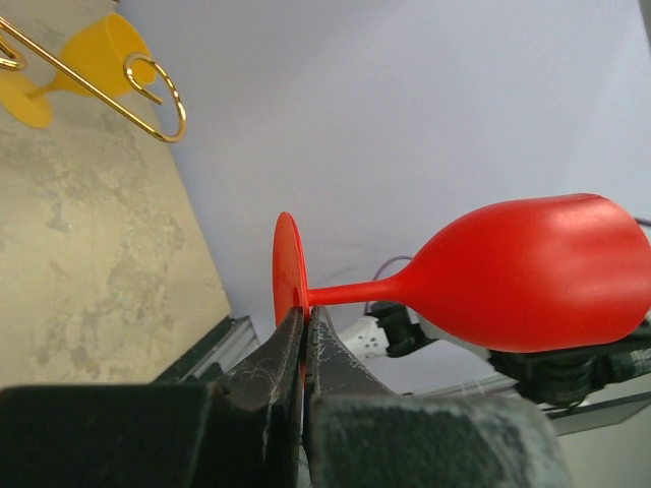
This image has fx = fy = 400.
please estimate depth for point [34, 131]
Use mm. 505 mm.
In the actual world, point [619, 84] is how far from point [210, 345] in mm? 875 mm.
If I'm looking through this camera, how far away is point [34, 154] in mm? 494 mm.
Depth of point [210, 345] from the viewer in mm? 748 mm.
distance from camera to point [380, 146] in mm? 799 mm.
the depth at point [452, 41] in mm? 737 mm.
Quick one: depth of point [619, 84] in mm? 684 mm.
